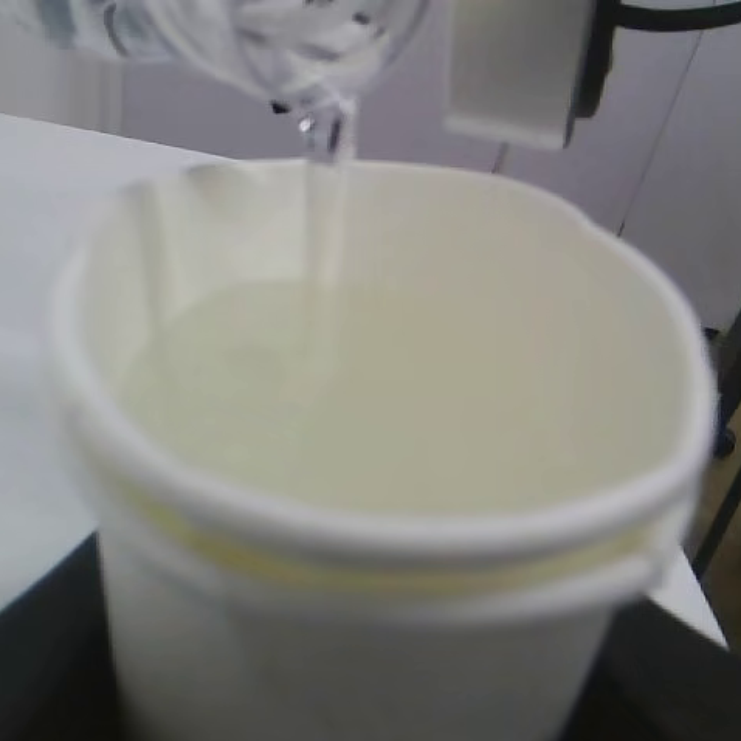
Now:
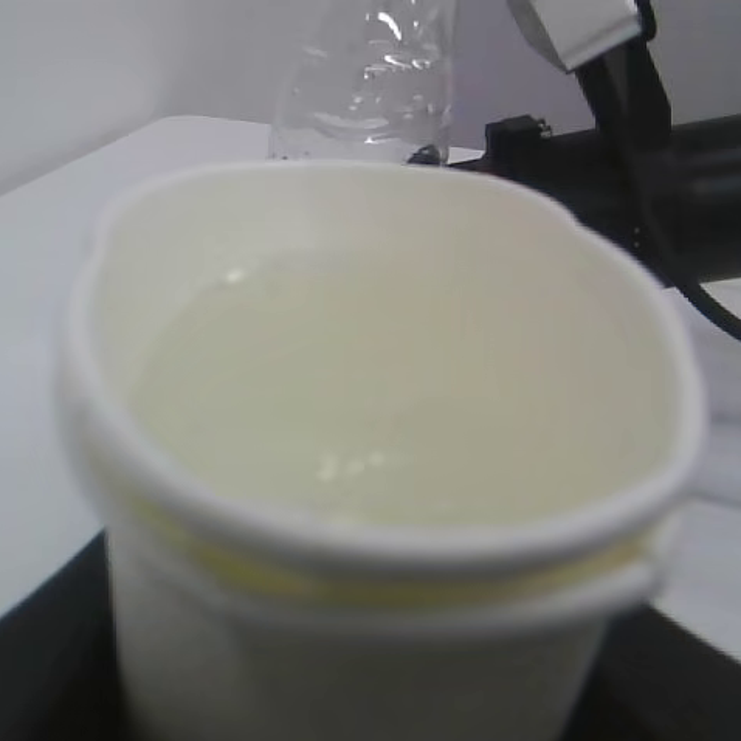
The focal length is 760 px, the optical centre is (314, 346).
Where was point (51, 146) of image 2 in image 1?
out of view
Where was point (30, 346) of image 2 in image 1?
out of view
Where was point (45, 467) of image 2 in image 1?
out of view
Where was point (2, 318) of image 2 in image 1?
out of view
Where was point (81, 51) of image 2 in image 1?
out of view
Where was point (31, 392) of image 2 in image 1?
out of view
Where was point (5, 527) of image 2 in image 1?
out of view
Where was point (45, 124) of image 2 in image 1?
out of view
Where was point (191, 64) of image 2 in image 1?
out of view
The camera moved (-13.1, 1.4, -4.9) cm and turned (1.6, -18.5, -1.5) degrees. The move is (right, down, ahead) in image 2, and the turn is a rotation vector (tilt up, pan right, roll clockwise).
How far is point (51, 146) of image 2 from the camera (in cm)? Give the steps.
In image 1: out of view, so can't triangulate
Depth by eye: about 51.4 cm
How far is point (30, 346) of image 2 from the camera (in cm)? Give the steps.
In image 1: out of view, so can't triangulate
Depth by eye: about 32.6 cm
